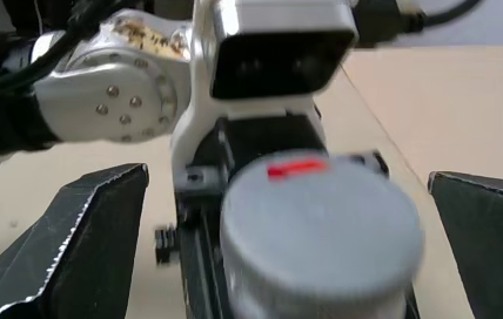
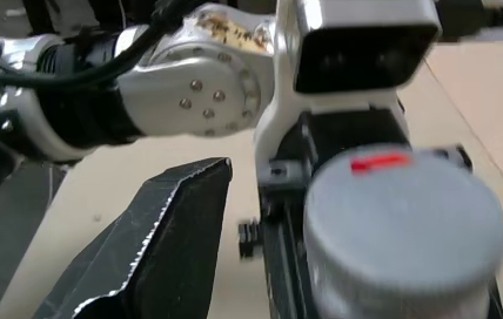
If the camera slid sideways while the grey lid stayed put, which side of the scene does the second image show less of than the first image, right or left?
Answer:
right
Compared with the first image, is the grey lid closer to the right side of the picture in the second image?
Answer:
yes
